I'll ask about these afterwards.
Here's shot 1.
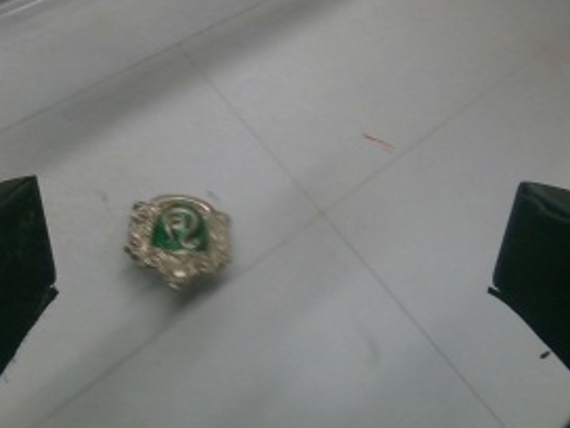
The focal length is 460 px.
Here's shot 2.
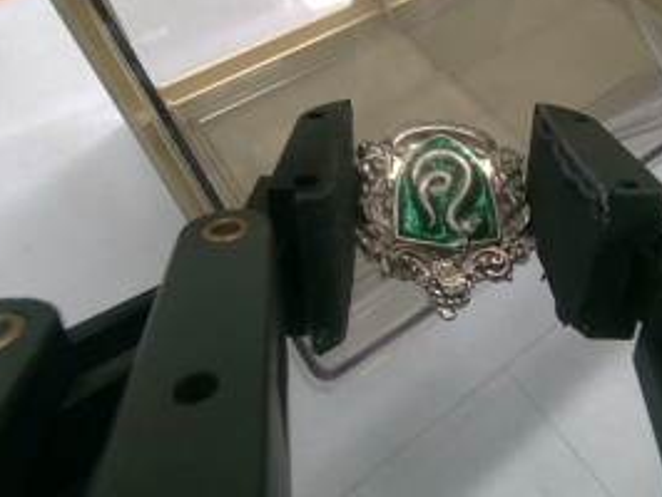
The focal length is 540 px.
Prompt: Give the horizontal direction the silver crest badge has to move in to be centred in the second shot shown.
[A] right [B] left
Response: [B] left

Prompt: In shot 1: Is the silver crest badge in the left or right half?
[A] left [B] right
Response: [A] left

